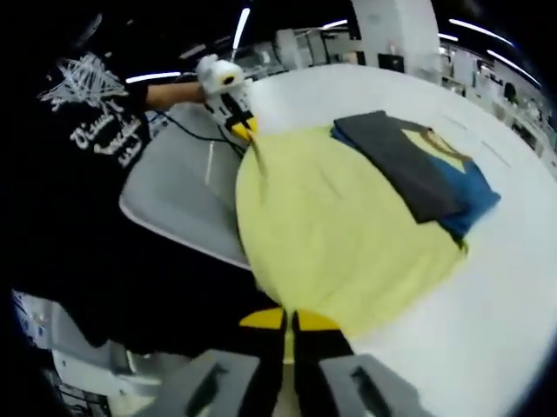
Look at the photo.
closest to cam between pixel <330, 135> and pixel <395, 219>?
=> Pixel <395, 219>
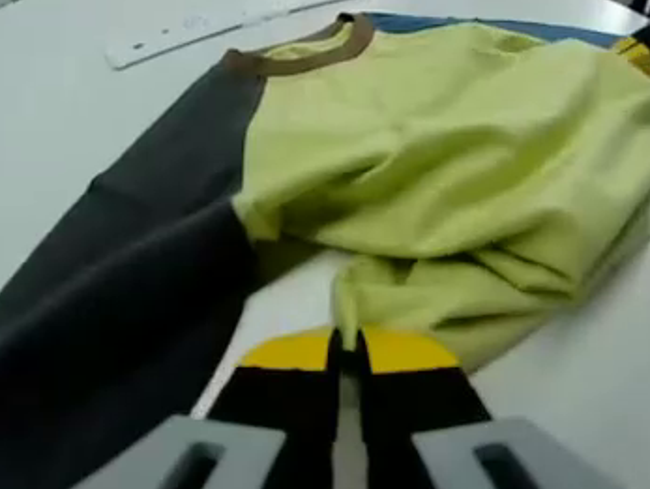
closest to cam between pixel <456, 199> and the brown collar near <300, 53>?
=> Pixel <456, 199>
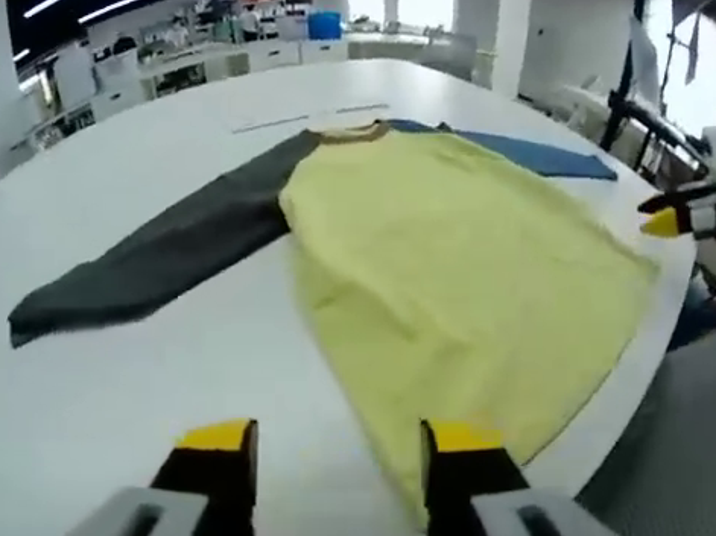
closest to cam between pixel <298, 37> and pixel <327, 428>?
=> Pixel <327, 428>
